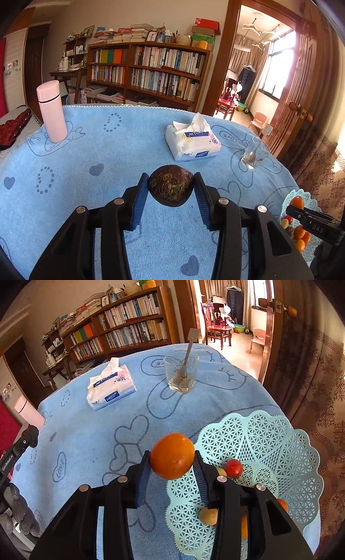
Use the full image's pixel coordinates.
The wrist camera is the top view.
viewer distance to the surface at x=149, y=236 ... 0.167m.
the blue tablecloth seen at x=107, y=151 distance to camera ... 0.284m.
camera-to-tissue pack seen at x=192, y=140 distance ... 0.303m.
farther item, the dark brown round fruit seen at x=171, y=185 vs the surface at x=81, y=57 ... The surface at x=81, y=57.
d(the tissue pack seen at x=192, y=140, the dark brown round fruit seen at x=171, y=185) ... 0.210m.
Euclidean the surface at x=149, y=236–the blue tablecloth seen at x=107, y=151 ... 0.206m.
